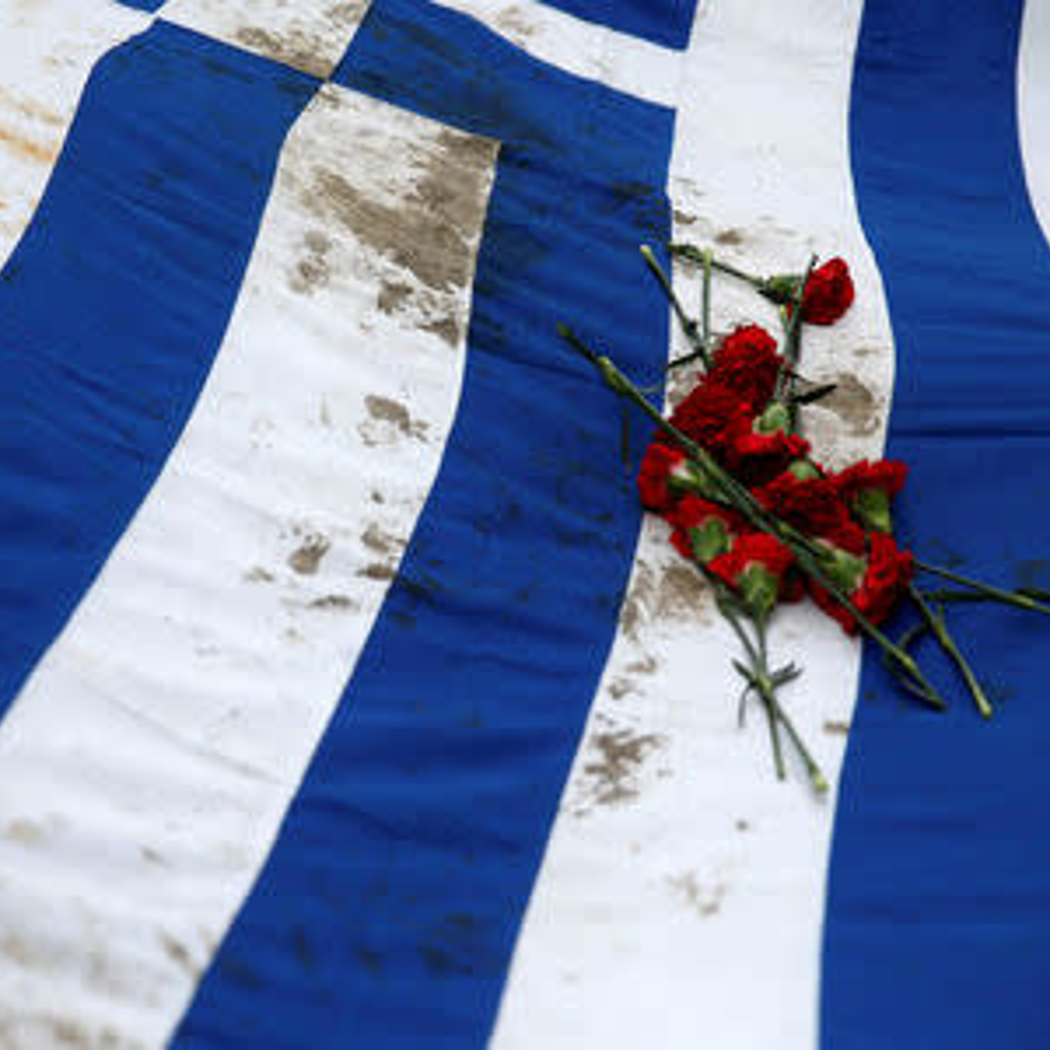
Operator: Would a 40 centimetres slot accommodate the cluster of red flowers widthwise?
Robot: yes
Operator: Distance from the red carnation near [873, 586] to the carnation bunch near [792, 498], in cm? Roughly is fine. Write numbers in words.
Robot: seven centimetres
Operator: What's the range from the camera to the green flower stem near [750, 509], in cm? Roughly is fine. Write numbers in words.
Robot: eighty-nine centimetres
